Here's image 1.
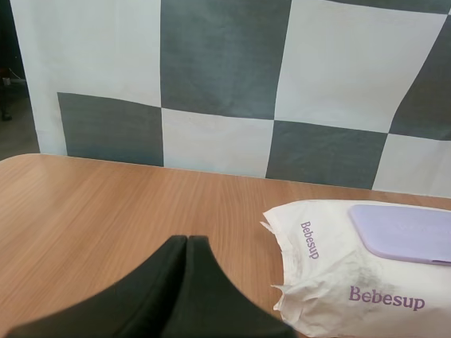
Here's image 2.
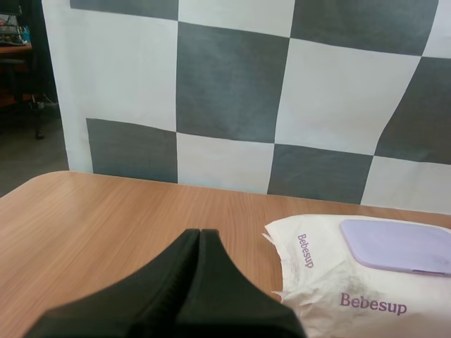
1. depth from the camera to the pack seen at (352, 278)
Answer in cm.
I'd estimate 22.2 centimetres.
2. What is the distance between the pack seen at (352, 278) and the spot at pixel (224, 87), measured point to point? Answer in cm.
29.4 centimetres
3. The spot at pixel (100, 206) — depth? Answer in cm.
The depth is 40.6 centimetres.
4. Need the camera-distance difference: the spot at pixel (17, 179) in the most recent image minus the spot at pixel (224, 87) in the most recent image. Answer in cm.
Looks like 142.7 centimetres.
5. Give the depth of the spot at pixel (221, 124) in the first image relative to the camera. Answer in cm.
Close to 43.2 centimetres.
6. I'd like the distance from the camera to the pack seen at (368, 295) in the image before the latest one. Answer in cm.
Roughly 21.5 centimetres from the viewpoint.
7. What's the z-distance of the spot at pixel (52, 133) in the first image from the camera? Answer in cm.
47.0 centimetres.
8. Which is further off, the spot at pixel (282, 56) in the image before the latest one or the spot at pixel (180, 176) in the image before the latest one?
The spot at pixel (180, 176) in the image before the latest one, by depth.
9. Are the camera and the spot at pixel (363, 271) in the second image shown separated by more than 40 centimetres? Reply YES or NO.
NO
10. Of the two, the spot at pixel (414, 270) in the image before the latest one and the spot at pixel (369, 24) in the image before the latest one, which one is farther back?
The spot at pixel (369, 24) in the image before the latest one.
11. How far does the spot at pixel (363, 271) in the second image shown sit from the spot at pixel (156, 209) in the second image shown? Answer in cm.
About 29.1 centimetres.
